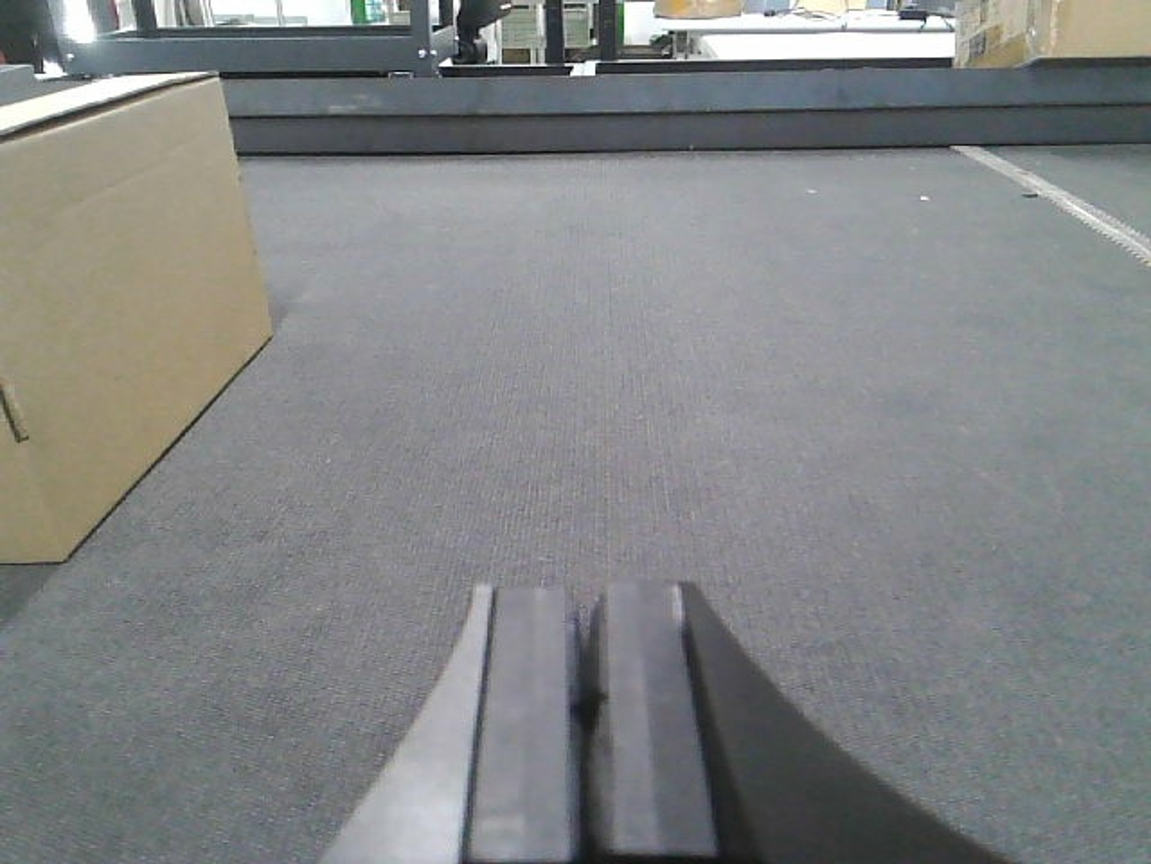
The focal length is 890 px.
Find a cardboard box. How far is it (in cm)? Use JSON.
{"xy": [108, 290], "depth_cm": 39.5}
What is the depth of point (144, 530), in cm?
38.2
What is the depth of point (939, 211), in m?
0.75
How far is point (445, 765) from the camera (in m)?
0.08
